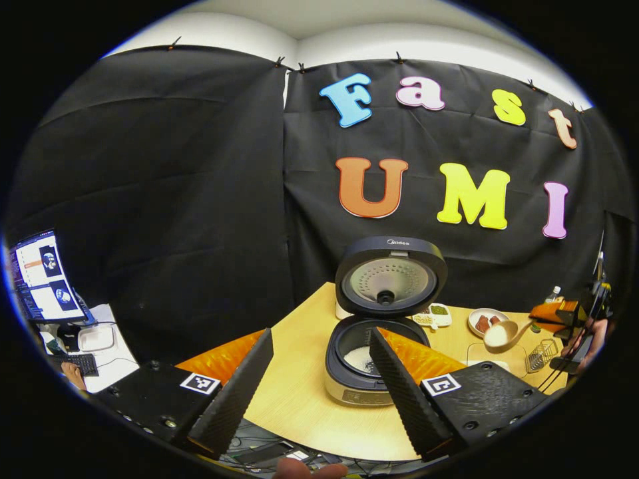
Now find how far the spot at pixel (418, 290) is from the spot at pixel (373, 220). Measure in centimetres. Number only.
53.6
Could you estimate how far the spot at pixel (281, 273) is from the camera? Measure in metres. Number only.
1.038
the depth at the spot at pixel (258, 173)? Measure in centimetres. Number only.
86.3
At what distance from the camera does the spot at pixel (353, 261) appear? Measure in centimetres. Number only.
36.4
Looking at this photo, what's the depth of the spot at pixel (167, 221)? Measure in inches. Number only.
24.1
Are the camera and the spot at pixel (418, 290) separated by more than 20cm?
Yes
